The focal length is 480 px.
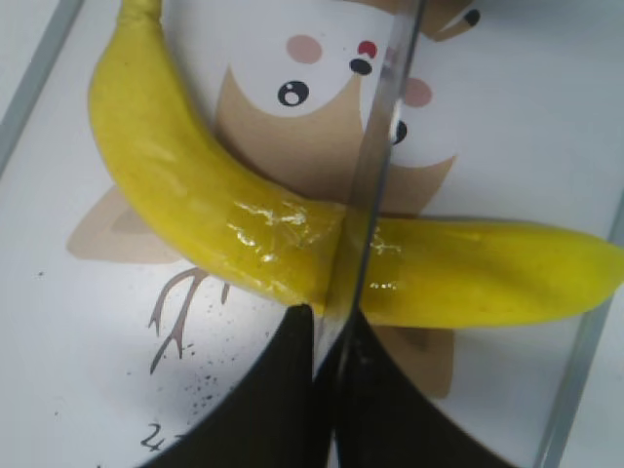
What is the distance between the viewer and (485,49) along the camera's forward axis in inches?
6.55

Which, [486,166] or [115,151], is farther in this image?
[486,166]

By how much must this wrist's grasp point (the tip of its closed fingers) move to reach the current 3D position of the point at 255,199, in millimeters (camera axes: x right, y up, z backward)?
(-18, 38, -9)

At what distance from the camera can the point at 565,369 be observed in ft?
0.536

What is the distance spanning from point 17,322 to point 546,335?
0.563ft

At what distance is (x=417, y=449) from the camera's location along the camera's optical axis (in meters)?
0.064

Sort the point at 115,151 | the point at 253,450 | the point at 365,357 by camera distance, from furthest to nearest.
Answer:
the point at 115,151 > the point at 365,357 > the point at 253,450

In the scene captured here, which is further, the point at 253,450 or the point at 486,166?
the point at 486,166

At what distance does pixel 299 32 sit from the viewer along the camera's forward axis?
0.529ft

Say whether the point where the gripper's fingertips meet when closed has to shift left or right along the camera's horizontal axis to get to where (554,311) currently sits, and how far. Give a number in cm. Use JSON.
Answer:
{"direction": "right", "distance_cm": 6.4}

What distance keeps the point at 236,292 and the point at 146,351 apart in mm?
33

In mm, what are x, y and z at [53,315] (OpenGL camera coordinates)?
(-82, -30, -152)

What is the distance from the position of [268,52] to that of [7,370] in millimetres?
131

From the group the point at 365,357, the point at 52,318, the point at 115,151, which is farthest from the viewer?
the point at 52,318

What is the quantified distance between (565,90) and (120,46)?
14.5 cm

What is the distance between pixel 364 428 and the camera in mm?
72

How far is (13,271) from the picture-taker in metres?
0.151

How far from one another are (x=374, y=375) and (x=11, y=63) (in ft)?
0.492

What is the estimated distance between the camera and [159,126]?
0.129 meters

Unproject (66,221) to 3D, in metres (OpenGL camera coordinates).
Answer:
(-0.079, -0.001, -0.153)

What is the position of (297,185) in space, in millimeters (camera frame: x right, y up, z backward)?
(-6, 11, -157)

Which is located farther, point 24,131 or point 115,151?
point 24,131

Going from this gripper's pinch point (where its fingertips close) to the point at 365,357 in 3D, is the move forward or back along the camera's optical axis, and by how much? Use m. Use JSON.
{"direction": "back", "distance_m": 0.028}

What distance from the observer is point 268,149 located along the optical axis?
15.8 cm

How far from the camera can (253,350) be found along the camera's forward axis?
6.10 inches

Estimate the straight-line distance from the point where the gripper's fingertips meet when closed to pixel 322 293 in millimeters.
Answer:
16
